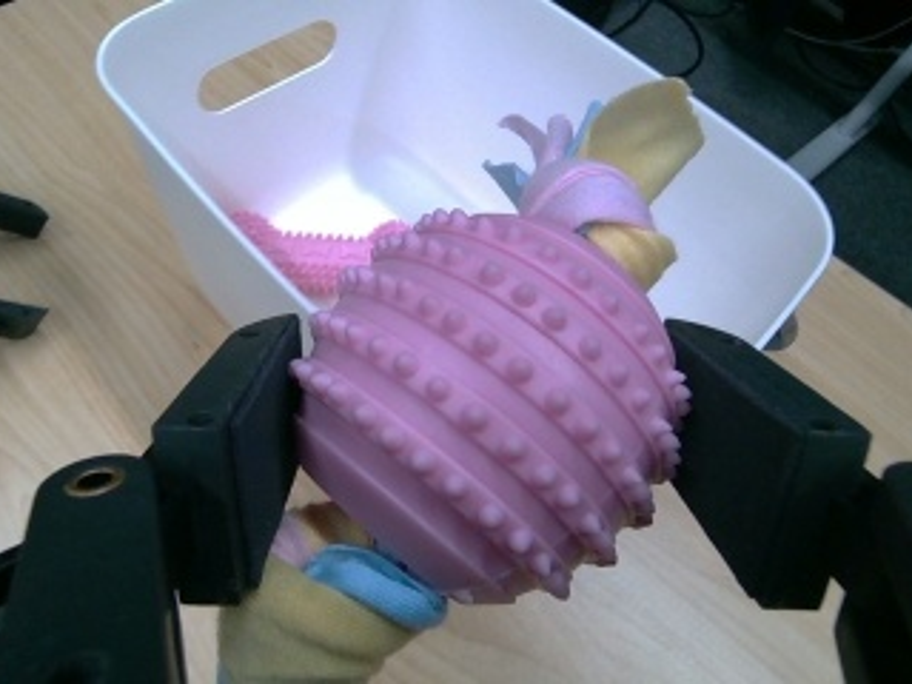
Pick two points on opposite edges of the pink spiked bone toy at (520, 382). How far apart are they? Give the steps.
Actual size ≈ 5.4 cm
Edges: (294, 374), (685, 388)
Size in pixels = √((685 - 294)² + (388 - 374)²) = 391 px
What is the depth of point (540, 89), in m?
0.31
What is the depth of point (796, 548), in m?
0.07
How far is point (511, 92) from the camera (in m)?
0.32
